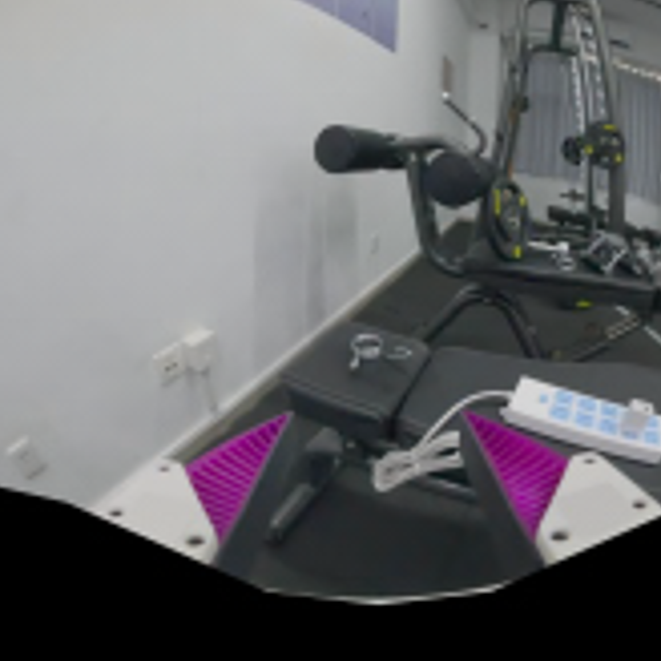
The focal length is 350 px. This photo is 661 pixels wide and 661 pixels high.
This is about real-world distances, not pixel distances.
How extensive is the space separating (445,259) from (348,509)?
0.845 metres

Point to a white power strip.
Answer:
(594,425)

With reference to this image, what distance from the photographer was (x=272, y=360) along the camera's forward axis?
1367 mm

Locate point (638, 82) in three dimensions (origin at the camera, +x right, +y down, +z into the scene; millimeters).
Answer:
(3782, -3003, 2171)

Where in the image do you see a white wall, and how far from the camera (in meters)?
[130,159], 0.634 meters

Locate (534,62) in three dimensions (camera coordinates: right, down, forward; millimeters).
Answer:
(2427, -3270, 2836)

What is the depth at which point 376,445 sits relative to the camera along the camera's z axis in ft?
2.105

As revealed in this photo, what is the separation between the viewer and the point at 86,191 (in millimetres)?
566

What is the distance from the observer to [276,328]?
1.333 metres

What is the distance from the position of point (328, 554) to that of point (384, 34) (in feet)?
7.141

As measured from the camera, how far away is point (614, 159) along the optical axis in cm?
145.1

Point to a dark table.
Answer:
[453,380]

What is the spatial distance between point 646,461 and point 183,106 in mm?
1201

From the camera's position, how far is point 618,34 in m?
1.831

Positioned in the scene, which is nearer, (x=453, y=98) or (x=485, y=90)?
(x=453, y=98)

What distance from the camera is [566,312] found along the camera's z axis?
72.21 inches

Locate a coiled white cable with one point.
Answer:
[425,457]

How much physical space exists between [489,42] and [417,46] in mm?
2025

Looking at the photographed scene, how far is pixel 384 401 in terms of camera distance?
1.913 feet

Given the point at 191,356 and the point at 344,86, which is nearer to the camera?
the point at 191,356

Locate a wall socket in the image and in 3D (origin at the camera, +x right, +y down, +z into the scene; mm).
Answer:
(171, 368), at (-453, 118, 924)

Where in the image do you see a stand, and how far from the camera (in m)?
(392, 151), 1.020 m

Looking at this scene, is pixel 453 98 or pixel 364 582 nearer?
pixel 364 582
